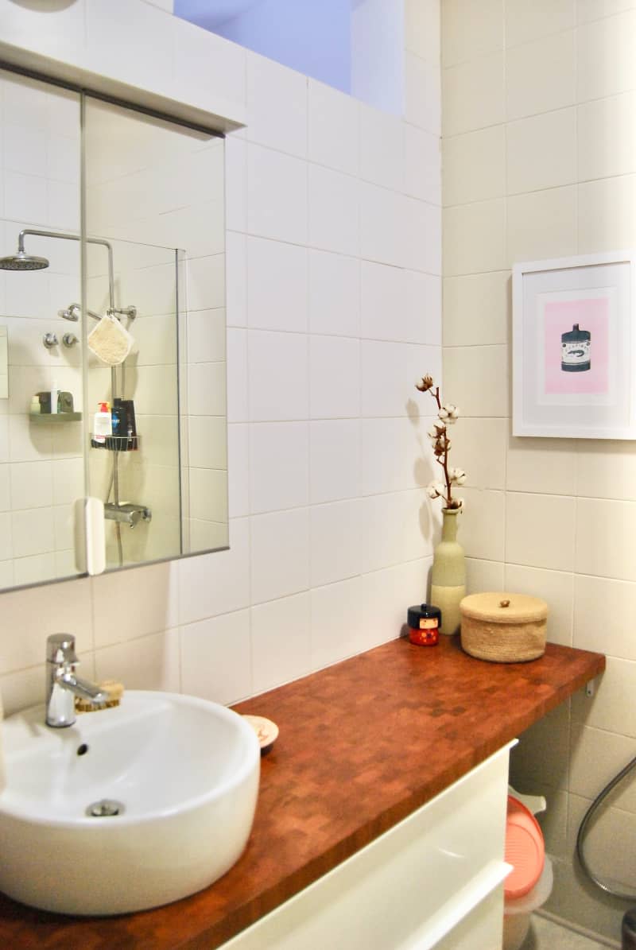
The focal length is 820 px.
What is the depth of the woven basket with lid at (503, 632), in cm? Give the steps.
Endpoints: (459, 627), (547, 627)
Physical span ≈ 20.2 cm
Span in the image = 547 − 459 = 88 px
Distance = focal length × physical span ÷ span in the image = 820 × 20.2 ÷ 88 = 188.2 cm
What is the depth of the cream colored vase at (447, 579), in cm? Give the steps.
Endpoints: (448, 509), (447, 635)
Physical span ≈ 32.6 cm
Span in the image = √((448 − 447)² + (635 − 509)²) = 126 px
Distance = focal length × physical span ÷ span in the image = 820 × 32.6 ÷ 126 = 212.2 cm
